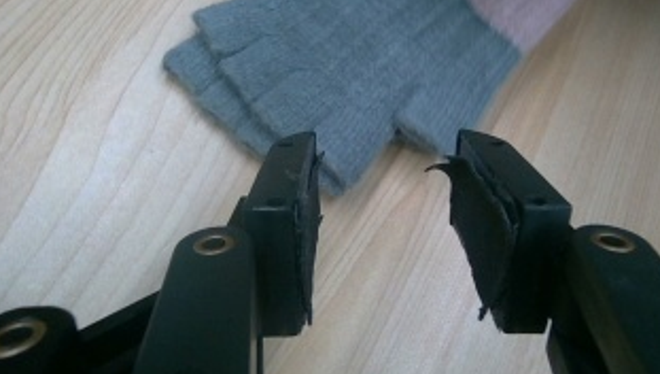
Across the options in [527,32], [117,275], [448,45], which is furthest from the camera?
[527,32]

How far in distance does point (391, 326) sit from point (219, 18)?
0.476 ft

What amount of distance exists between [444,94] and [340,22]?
0.057 metres

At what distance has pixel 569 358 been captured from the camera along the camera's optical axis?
0.235 feet

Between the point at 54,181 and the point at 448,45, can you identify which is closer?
the point at 54,181

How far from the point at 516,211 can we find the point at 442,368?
0.364 ft

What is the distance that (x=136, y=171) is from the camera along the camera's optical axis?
0.588 ft

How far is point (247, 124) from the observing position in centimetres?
18.3

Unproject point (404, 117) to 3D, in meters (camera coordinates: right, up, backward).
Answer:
(0.031, 0.029, -0.191)

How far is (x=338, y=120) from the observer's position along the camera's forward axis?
188 mm

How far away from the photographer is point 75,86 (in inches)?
7.40

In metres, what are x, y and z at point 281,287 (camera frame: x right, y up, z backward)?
(-0.009, -0.018, -0.083)

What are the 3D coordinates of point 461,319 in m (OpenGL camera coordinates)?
(0.051, -0.051, -0.175)

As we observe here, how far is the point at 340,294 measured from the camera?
0.567 ft

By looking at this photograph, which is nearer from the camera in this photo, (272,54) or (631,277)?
(631,277)

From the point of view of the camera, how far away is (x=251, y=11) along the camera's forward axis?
20.1 centimetres

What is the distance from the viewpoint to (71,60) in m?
0.192

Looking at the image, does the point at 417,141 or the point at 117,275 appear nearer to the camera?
the point at 117,275

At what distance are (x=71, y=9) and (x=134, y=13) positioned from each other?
2.5cm

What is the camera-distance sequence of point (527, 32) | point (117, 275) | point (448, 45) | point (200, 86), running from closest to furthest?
point (117, 275)
point (200, 86)
point (448, 45)
point (527, 32)

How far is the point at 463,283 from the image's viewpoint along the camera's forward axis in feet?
0.592

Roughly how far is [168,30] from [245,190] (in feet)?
0.266
